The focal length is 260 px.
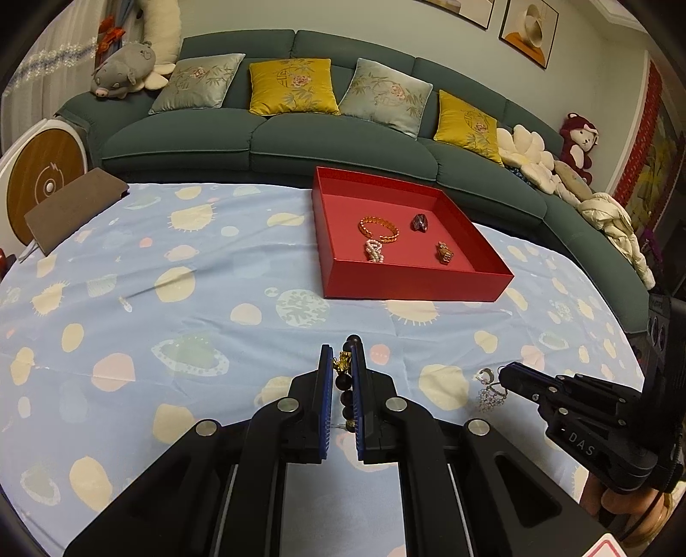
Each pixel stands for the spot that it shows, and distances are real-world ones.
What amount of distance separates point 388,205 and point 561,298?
0.386 m

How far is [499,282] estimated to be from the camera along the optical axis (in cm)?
29.7

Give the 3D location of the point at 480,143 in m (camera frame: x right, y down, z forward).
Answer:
(0.720, -0.765, 1.119)

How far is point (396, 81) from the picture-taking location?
101.4 cm

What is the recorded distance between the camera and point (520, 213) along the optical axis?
1.015 meters

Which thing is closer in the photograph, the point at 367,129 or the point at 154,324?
the point at 154,324

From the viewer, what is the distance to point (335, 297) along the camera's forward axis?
272mm

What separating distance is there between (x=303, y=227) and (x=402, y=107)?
111.4 centimetres

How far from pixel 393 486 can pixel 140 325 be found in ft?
0.827

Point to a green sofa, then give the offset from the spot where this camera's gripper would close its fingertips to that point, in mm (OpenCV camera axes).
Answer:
[299,137], offset (-155, -561, 683)

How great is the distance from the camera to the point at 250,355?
0.671 feet

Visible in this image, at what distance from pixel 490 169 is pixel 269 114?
1026mm

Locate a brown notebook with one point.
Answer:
(72, 208)

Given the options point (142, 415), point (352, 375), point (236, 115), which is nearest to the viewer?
point (352, 375)

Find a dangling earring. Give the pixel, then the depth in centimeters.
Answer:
(491, 392), 22.2 centimeters

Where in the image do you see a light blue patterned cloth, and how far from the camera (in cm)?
(171, 300), 22.1 cm

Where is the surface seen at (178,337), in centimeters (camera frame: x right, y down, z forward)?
(-14.5, 4.3, 19.7)

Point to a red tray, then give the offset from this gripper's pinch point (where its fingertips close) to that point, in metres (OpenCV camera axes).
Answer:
(411, 291), offset (0.072, -0.031, 0.150)

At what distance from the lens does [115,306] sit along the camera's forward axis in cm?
19.3

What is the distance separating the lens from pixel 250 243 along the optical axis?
0.297 metres

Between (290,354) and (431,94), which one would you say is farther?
(431,94)

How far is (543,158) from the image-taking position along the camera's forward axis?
4.244 ft
